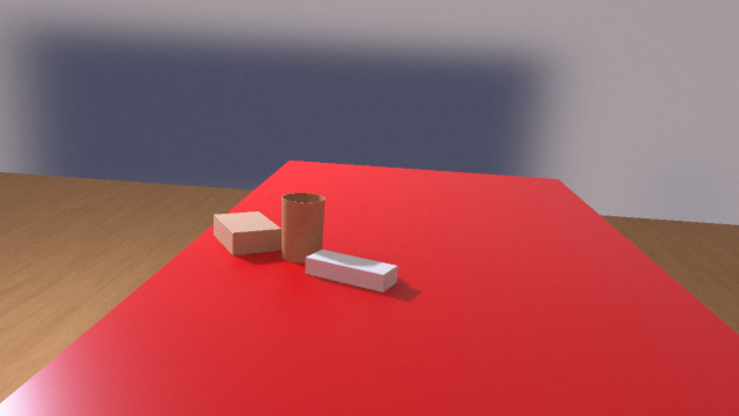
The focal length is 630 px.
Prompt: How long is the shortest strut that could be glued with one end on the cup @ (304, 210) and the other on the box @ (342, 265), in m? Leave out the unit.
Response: 0.02

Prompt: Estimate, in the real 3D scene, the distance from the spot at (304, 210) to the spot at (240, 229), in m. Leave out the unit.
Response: 0.11

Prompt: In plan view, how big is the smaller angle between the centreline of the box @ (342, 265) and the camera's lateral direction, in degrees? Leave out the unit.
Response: 27

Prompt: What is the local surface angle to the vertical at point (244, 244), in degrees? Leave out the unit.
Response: 0

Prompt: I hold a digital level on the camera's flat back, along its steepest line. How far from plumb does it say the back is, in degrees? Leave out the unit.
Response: 14

